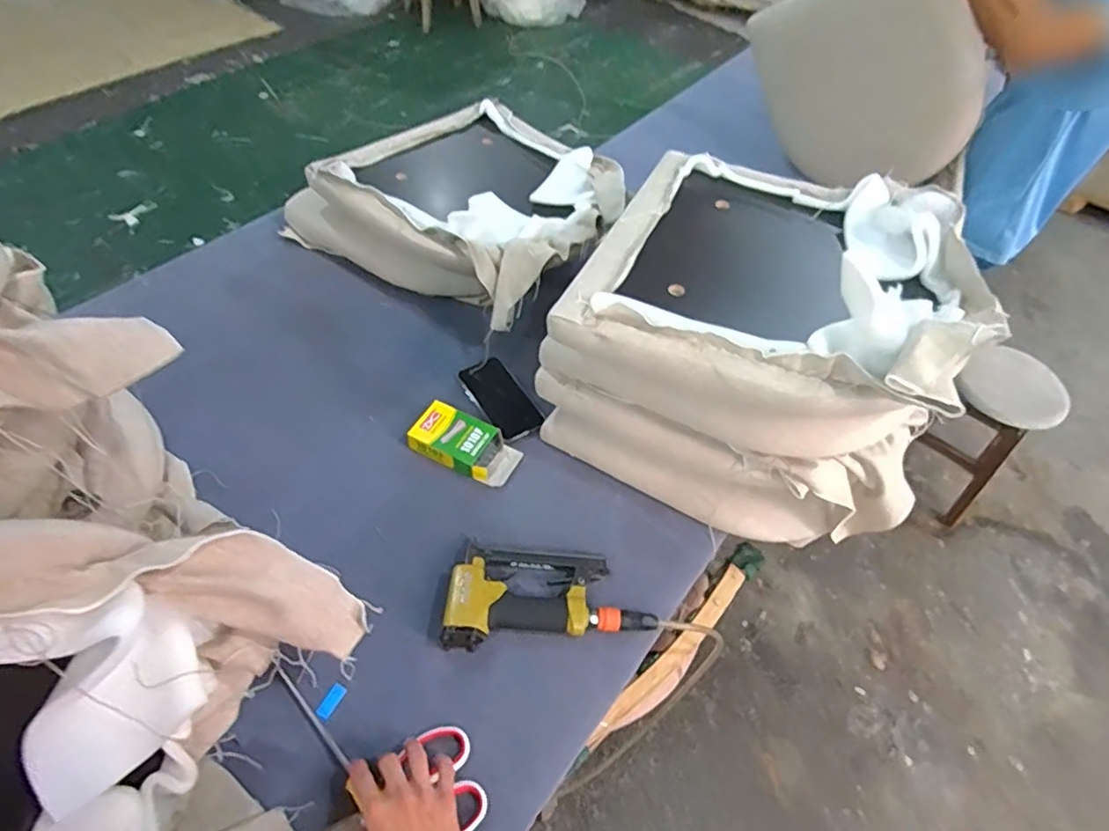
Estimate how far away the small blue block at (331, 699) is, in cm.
68.5
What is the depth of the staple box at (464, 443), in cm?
89.0
